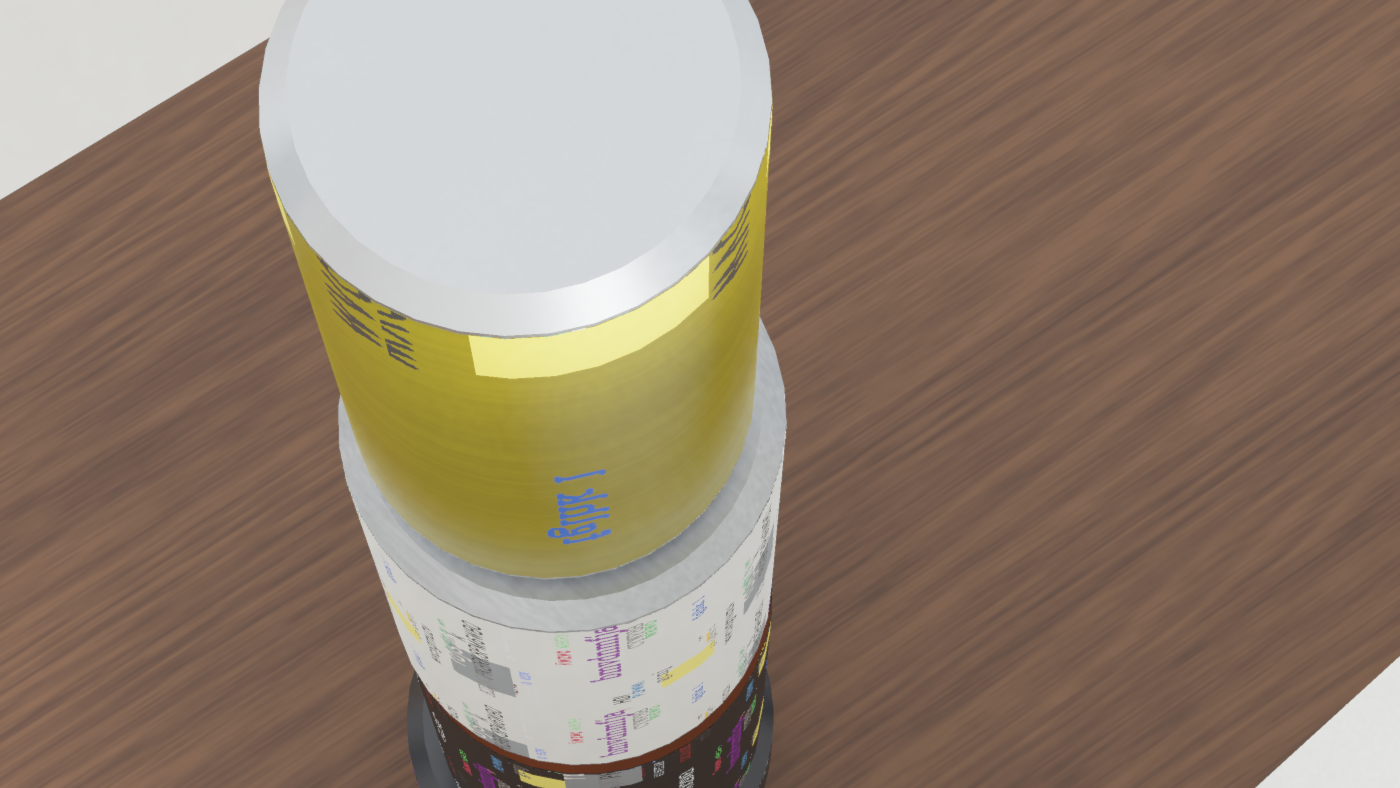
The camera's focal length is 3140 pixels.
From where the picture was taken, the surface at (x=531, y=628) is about 0.506 m away.
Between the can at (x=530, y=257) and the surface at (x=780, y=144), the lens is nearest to the can at (x=530, y=257).
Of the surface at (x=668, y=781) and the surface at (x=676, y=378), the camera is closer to the surface at (x=676, y=378).
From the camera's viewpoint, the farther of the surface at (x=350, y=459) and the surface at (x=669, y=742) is the surface at (x=669, y=742).
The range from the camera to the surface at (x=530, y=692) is 0.548 m.
